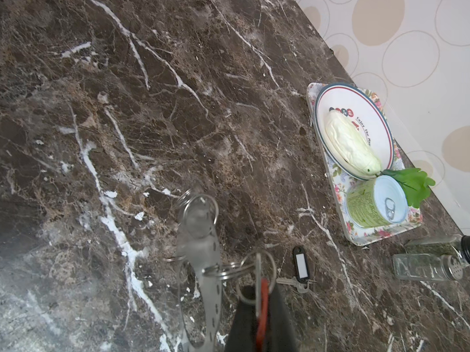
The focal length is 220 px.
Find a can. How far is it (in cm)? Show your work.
Pixel: (377, 205)
Endpoints: (347, 209), (404, 195)
Size in pixels = √((404 - 347)² + (209 - 195)²) = 59 px
Real size ≈ 9.3 cm
Depth = focal length × real size / size in pixels = 220 × 9.3 / 59 = 34.7 cm
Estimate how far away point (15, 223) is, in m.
0.21
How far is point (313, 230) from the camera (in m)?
0.35
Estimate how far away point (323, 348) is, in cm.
30.1
